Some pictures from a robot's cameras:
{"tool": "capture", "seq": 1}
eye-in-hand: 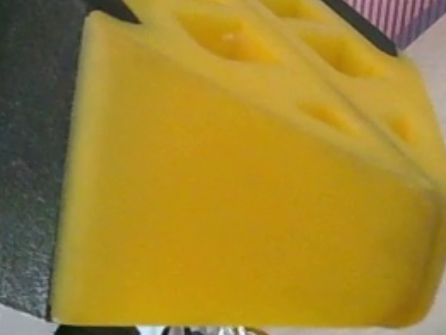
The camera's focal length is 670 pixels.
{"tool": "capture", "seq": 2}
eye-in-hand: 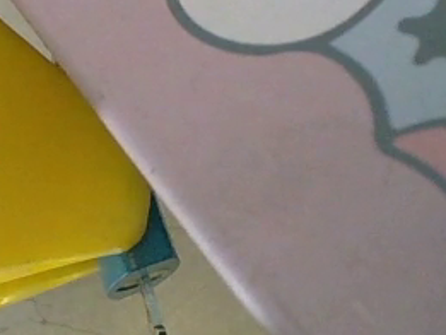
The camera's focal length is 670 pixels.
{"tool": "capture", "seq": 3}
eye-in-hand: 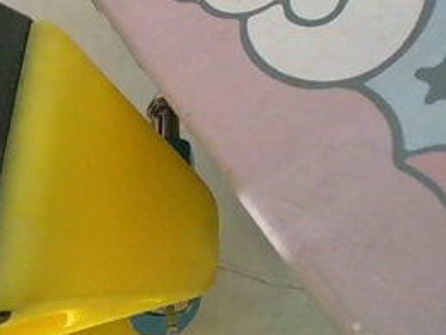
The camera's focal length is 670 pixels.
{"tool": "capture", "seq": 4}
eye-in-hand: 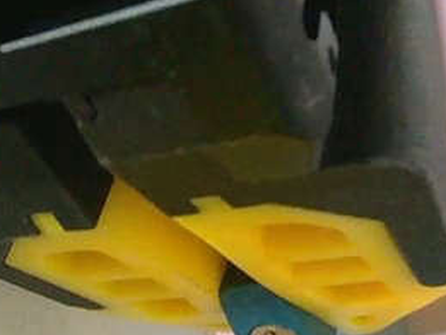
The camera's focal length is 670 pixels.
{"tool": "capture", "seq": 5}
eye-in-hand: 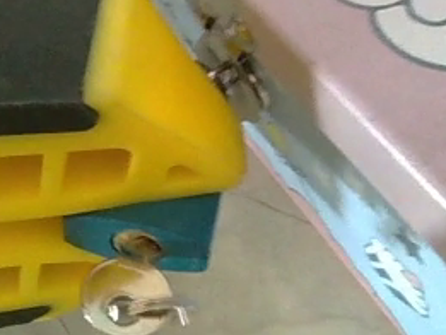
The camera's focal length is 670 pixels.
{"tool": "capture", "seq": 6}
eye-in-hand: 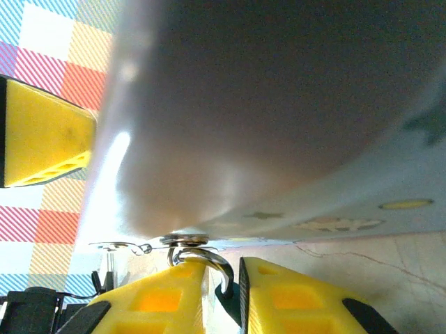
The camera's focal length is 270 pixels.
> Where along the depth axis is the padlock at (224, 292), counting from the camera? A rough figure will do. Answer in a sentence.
The image puts the padlock at (224, 292) at a depth of 4 inches.
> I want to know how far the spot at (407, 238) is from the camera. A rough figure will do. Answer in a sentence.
The spot at (407, 238) sits 3 inches from the camera.
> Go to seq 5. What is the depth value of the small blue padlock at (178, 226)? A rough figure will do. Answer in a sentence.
Looking through the camera, the small blue padlock at (178, 226) is about 4 inches away.
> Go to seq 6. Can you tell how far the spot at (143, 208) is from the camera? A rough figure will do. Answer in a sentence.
The depth of the spot at (143, 208) is 3 inches.
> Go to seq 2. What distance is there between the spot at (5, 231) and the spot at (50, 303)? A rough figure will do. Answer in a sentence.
The direct distance between the spot at (5, 231) and the spot at (50, 303) works out to 4 inches.
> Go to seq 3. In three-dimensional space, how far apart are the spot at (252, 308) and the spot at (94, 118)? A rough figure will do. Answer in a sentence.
The straight-line distance between the spot at (252, 308) and the spot at (94, 118) is 3 inches.
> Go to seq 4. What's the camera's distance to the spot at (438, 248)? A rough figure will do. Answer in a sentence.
The spot at (438, 248) has a depth from the camera of 3 inches.
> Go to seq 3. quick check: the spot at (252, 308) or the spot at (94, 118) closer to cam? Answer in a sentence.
The spot at (252, 308) and the spot at (94, 118) differ in depth, and the closer of them is the spot at (94, 118).
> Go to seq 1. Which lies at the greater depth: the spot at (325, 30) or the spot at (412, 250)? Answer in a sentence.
Of the pair the spot at (325, 30) and the spot at (412, 250), the one farther out is the spot at (325, 30).
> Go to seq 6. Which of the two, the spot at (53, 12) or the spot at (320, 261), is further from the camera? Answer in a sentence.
Of the spot at (53, 12) and the spot at (320, 261), the one with the larger depth is the spot at (53, 12).
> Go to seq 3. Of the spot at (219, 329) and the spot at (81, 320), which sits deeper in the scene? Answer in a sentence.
For the spot at (219, 329) versus the spot at (81, 320), the deeper object is the spot at (219, 329).
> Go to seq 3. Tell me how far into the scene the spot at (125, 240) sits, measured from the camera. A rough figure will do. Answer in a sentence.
The camera is separated from the spot at (125, 240) by 3 inches.
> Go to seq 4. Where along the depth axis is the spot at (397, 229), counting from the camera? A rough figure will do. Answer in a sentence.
In camera coordinates, the spot at (397, 229) has a depth of 3 inches.
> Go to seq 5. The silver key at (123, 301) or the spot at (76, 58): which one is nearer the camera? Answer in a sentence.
Depth-wise, of the silver key at (123, 301) and the spot at (76, 58), the nearer is the spot at (76, 58).
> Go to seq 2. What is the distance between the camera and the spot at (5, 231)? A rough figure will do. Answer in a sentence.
The spot at (5, 231) appears at a camera distance of 3 inches.
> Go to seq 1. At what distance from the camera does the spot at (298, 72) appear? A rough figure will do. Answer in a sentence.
The camera depth at the spot at (298, 72) is 3 inches.
